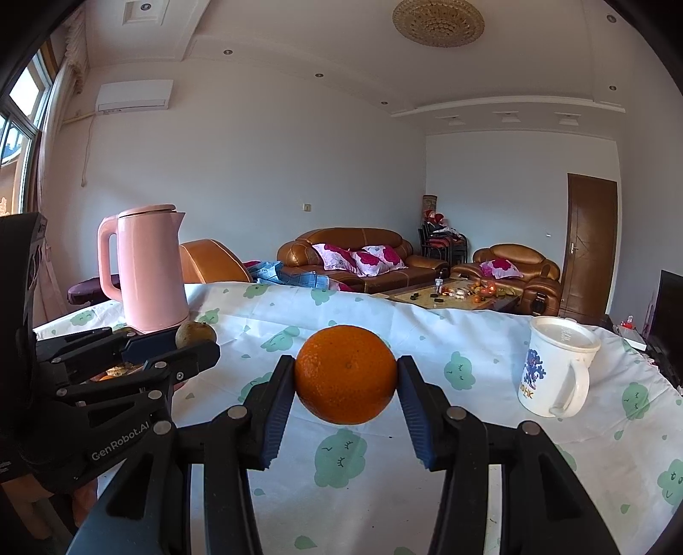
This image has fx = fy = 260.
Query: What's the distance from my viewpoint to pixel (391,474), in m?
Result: roughly 0.170 meters
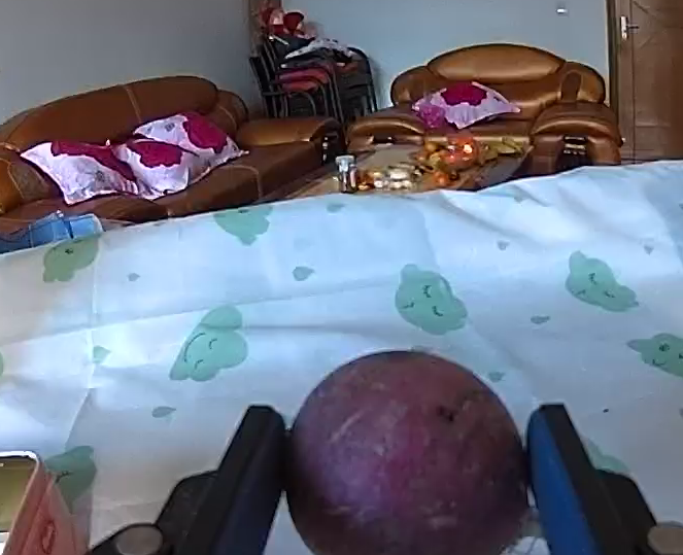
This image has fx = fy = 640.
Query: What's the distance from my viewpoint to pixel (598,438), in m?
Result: roughly 0.262 meters
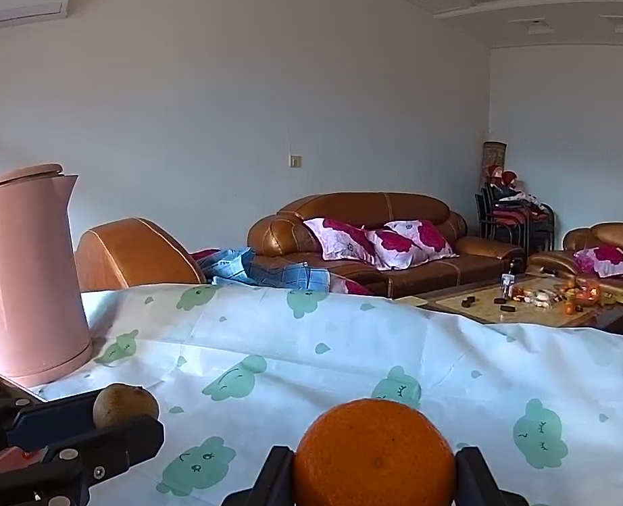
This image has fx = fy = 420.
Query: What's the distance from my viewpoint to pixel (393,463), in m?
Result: roughly 0.092 meters
